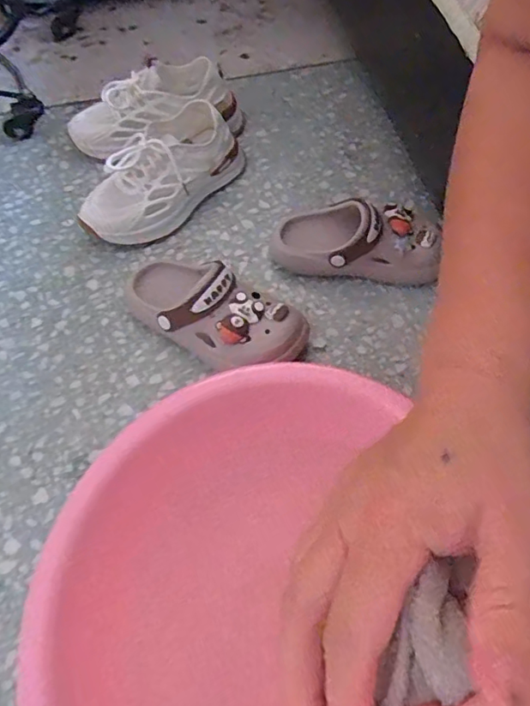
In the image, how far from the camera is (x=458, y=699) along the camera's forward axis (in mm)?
178

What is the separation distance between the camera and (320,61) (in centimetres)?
83.6

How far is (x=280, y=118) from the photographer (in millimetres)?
780

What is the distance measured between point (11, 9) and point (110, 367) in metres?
0.672

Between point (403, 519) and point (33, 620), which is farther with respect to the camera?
point (33, 620)

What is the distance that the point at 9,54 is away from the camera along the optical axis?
87.1 centimetres

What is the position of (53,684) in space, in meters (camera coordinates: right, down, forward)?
(-0.134, 0.211, 0.406)

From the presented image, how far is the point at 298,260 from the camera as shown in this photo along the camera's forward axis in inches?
24.64

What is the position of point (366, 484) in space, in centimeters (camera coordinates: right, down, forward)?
(4.0, 4.9, 21.4)

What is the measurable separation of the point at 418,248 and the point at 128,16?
28.42 inches

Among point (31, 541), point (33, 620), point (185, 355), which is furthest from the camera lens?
point (185, 355)

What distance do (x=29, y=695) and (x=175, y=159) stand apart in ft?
1.687

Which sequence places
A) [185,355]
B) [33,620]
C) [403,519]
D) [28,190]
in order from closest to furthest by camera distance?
[403,519]
[33,620]
[185,355]
[28,190]

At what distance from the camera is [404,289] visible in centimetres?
61.9

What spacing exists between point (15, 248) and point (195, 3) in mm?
582

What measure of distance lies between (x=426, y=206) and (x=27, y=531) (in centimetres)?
56.4

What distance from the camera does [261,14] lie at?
2.992ft

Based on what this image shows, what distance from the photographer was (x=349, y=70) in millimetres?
816

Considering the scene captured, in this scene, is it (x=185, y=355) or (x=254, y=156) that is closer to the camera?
(x=185, y=355)

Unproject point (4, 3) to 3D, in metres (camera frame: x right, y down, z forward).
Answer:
(-0.412, -0.555, 0.830)

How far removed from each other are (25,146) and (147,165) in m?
0.247

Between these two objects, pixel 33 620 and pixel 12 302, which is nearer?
pixel 33 620

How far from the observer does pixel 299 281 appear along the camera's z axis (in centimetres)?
64.0
